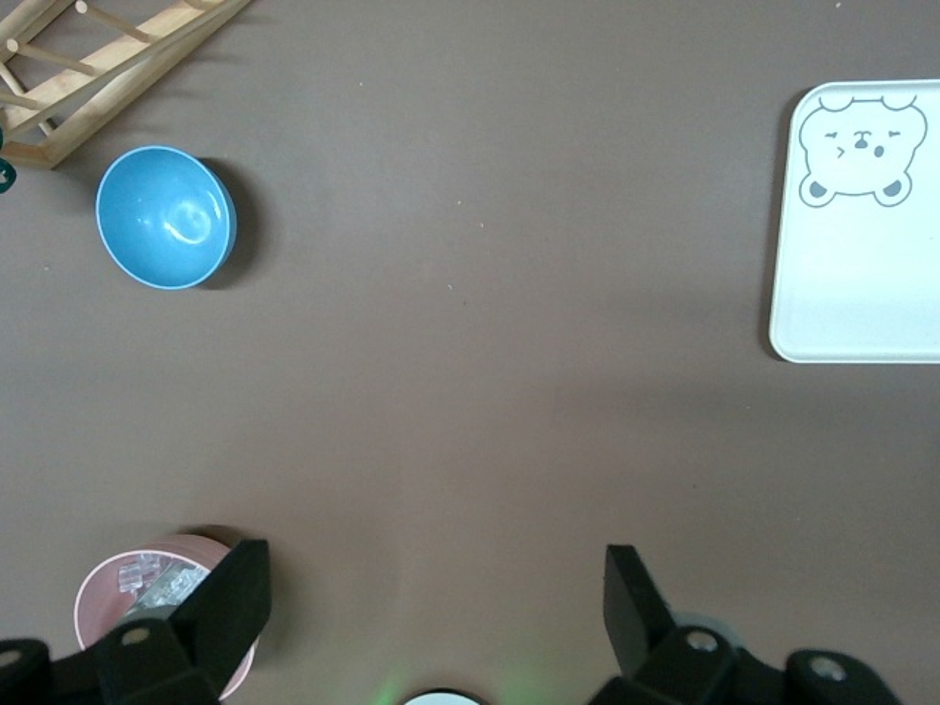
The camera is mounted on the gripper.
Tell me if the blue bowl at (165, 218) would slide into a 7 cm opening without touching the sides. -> No
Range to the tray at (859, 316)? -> ~574 mm
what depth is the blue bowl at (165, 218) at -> ~579 mm
